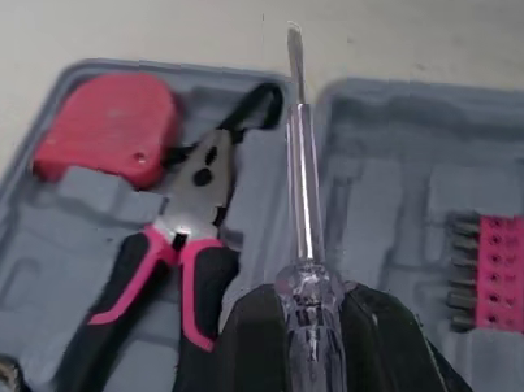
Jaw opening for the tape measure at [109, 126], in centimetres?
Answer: 5.9
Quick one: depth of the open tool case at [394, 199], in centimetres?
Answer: 19.7
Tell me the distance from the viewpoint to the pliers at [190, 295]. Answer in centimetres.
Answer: 18.4
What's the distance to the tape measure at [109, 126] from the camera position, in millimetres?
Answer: 226
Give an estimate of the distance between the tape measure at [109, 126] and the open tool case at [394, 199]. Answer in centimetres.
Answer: 12.7
